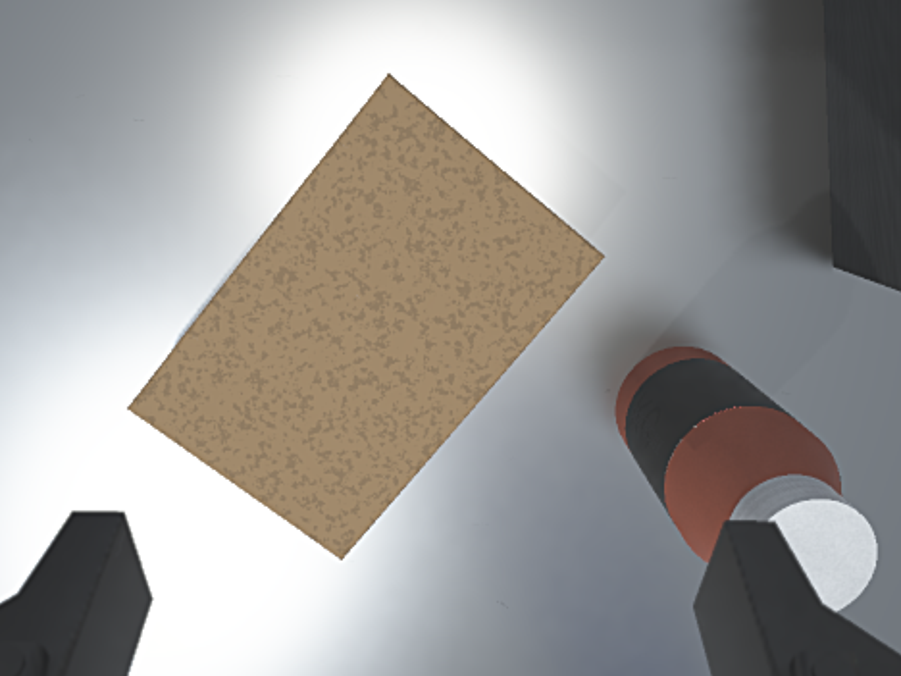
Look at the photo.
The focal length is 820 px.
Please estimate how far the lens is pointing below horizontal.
75°
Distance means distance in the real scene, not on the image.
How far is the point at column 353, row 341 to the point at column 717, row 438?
4.2 inches
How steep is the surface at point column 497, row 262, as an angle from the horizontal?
0°
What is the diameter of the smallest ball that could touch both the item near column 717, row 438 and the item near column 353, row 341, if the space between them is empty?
1.6 inches
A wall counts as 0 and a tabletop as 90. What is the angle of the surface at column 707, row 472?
24°
